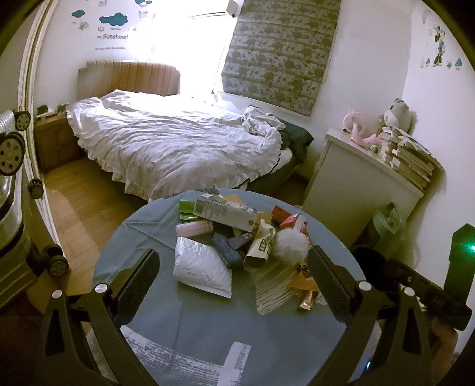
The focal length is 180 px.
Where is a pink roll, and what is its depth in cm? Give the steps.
Pixel: (194, 229)
Edges: (175, 231), (213, 226)
Size in pixels = √((213 - 175)² + (231 - 226)²) = 38 px
Actual size ≈ 7.4 cm
Depth = focal length · actual size / size in pixels = 180 · 7.4 / 38 = 35.1 cm
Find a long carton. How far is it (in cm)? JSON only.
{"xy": [225, 212], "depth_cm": 34.2}
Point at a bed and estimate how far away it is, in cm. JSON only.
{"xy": [177, 148], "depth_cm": 81.7}
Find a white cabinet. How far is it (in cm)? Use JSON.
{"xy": [365, 181], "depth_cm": 67.8}
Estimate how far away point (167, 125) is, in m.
1.31
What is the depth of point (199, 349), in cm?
17.6
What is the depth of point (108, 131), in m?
0.99
